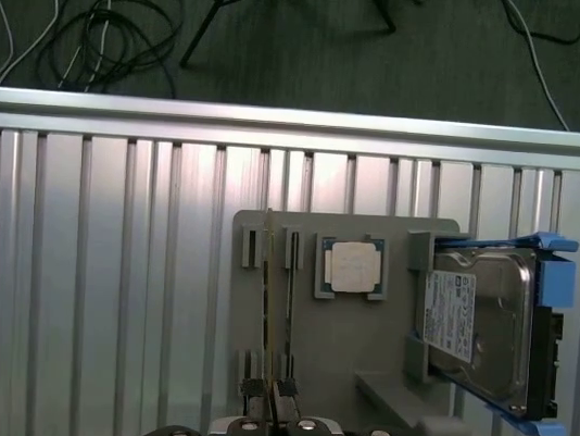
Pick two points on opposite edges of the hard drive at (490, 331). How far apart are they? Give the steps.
True size ≈ 9.9 cm
Endpoints: (487, 400), (495, 248)
Size in the image = √((495 − 487)² + (400 − 248)²) = 152 px
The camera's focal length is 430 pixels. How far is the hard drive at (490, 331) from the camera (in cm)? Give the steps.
Distance = focal length × true size / size in the image = 430 × 9.9 / 152 = 28.0 cm
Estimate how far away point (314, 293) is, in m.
0.376
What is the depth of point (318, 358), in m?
0.387
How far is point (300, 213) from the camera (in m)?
0.383
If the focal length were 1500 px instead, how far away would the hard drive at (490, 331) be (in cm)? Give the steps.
Distance = focal length × true size / size in the image = 1500 × 9.9 / 152 = 97.7 cm
